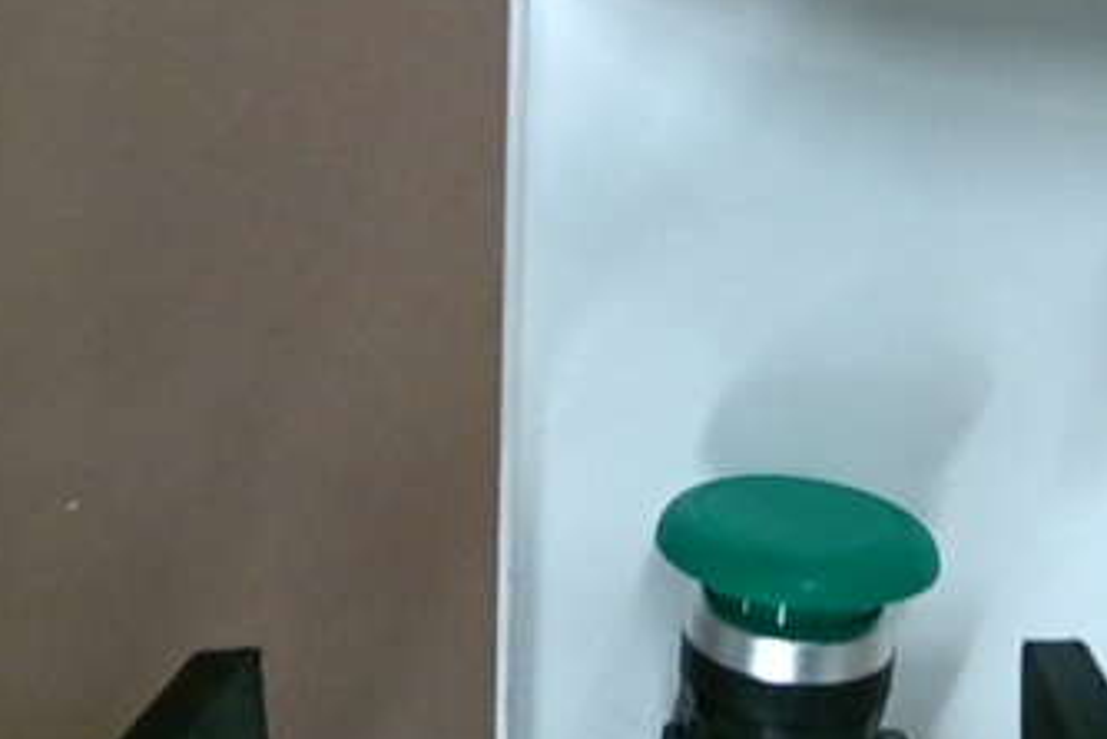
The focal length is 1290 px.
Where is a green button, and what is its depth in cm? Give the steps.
Position in the image: (797, 558)
Opposite edges: (656, 533), (934, 579)
Apparent size = sqrt((934 - 656)^2 + (579 - 533)^2) = 282 px
True size ≈ 3.7 cm
Depth = focal length * true size / apparent size = 1290 * 3.7 / 282 = 16.9 cm
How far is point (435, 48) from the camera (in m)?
0.266
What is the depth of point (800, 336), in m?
0.194
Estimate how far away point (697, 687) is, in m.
0.170
